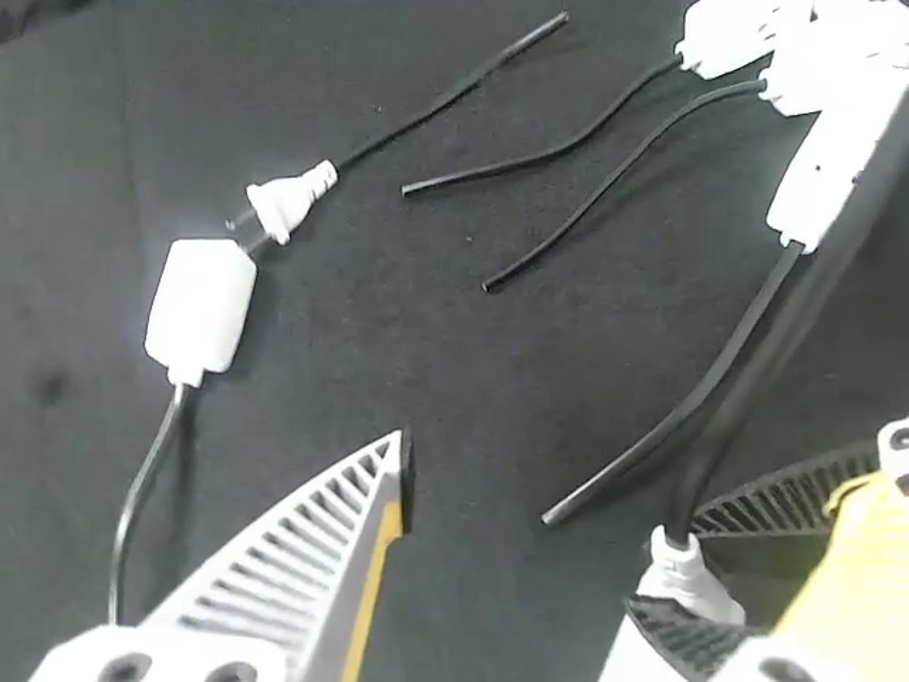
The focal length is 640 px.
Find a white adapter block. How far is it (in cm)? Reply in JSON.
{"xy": [196, 316], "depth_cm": 24.7}
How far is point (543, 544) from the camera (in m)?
0.203
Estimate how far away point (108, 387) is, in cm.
25.8
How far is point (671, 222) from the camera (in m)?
0.241
